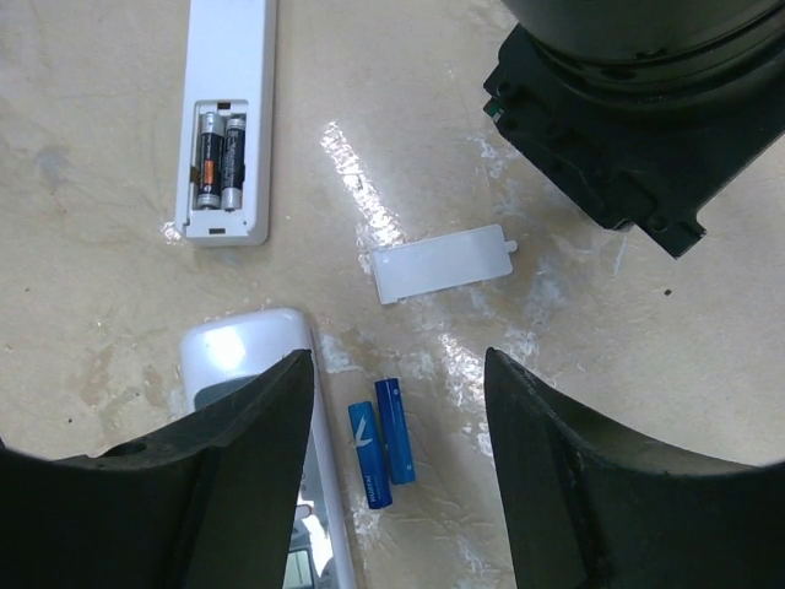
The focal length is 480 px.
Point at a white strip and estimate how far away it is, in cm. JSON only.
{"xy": [443, 263], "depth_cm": 22.1}
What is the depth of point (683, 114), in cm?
10.9
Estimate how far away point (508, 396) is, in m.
0.115
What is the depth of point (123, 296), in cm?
21.7
